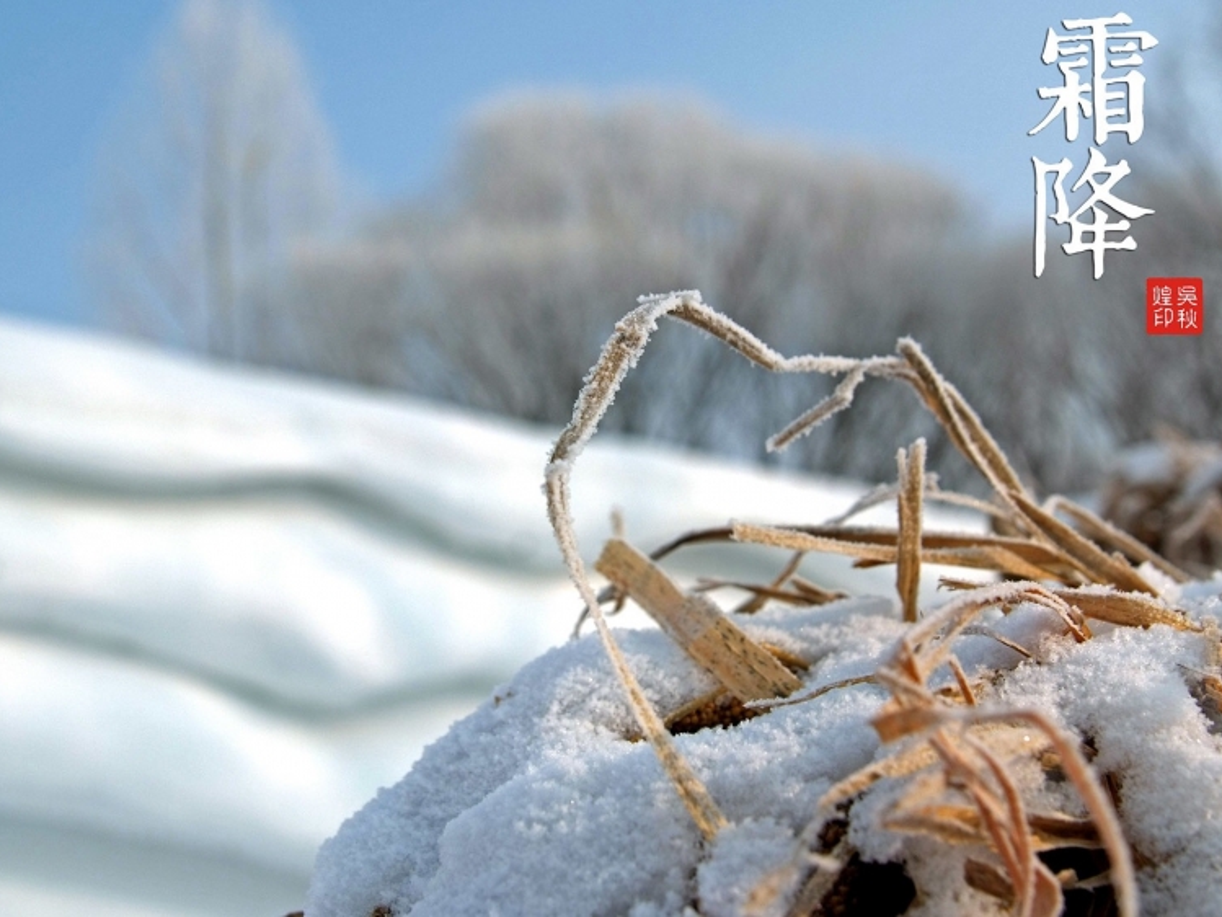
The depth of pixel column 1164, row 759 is 31.0 centimetres.
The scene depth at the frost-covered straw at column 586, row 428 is 32.6 centimetres.
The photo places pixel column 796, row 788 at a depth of 30.1 centimetres.
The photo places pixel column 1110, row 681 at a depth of 32.5 centimetres.
